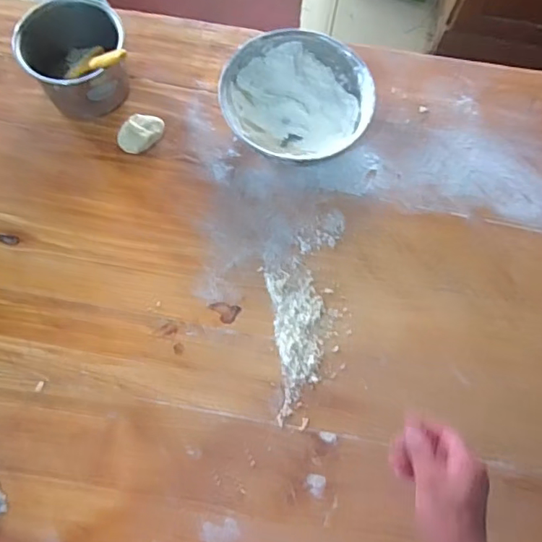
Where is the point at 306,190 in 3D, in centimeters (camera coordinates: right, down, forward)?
(4.9, -11.1, 72.0)

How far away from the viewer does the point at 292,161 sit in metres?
0.692

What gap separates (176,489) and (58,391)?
18.2 cm

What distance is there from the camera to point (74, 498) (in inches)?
22.95

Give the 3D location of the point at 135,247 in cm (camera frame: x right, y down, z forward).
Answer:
(-17.7, -3.1, 68.5)

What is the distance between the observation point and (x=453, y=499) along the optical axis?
463 millimetres

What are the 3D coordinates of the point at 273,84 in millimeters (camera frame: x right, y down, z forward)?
(4, -266, 748)

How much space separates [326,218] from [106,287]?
0.301m

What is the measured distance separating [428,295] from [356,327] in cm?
10.8

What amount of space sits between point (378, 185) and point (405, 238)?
0.085m

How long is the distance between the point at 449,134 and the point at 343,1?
4.622 feet

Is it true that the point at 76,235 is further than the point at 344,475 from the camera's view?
Yes

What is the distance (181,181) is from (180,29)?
0.264m

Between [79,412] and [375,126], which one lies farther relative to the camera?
[375,126]

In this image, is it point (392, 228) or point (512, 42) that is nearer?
point (392, 228)

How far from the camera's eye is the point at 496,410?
0.651 meters

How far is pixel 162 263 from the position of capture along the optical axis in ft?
2.225

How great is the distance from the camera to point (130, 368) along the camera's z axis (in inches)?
24.91

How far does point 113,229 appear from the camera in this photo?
2.272ft

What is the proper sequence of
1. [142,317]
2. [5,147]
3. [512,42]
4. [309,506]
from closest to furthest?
[309,506], [142,317], [5,147], [512,42]

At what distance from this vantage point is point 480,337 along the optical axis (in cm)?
66.7

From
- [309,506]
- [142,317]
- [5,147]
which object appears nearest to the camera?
[309,506]

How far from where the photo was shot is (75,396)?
2.037 feet
